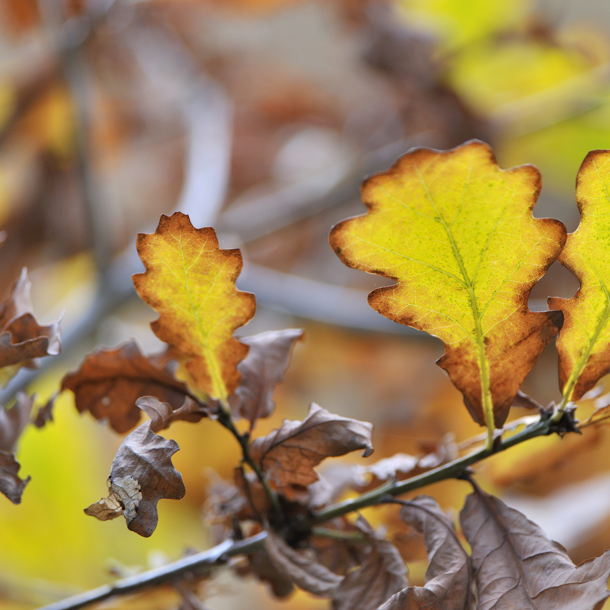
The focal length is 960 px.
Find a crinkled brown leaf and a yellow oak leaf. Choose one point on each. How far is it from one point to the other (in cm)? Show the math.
Crinkled brown leaf: pixel (122, 384), depth: about 28.0 cm
Yellow oak leaf: pixel (459, 264), depth: about 24.3 cm
Difference in the image plane: about 10.2 cm
Depth difference = 28.0 - 24.3 = 3.7 cm
Distance = sqrt(difference in the image plane^2 + depth difference^2) = sqrt(10.2^2 + 3.7^2) = 10.9 cm
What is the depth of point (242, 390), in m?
0.279
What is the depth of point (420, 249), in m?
0.241
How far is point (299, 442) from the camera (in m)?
0.256
